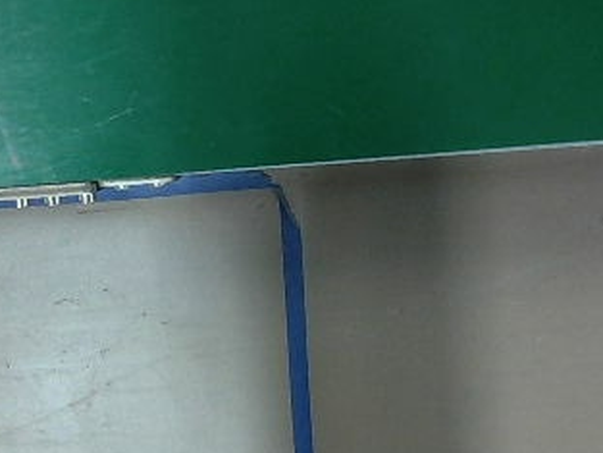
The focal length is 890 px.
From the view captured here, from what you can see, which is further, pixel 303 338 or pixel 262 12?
pixel 303 338

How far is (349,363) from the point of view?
462 millimetres

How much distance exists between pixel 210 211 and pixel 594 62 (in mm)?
187

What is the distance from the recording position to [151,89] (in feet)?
1.200

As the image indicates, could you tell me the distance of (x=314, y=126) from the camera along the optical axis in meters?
0.372

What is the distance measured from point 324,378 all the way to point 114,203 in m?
0.140

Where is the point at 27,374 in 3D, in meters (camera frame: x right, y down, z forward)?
(-0.141, 0.076, 0.448)

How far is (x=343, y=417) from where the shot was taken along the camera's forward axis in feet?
1.526

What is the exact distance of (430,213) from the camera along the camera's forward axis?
457 mm

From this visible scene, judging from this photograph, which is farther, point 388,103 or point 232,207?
point 232,207

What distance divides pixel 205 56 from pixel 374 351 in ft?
0.597

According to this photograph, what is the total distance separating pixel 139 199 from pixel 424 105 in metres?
0.152

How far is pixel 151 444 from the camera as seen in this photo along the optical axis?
45.8 cm

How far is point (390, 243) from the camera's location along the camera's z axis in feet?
1.498

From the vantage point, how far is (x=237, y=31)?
1.201ft

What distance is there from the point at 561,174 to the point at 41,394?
28.7cm

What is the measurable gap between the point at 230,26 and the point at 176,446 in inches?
8.67

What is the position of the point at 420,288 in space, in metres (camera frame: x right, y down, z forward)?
(0.061, 0.032, 0.461)

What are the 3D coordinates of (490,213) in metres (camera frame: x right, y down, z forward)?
(0.095, -0.007, 0.459)

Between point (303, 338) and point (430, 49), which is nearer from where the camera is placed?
point (430, 49)

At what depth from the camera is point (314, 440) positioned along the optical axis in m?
0.465
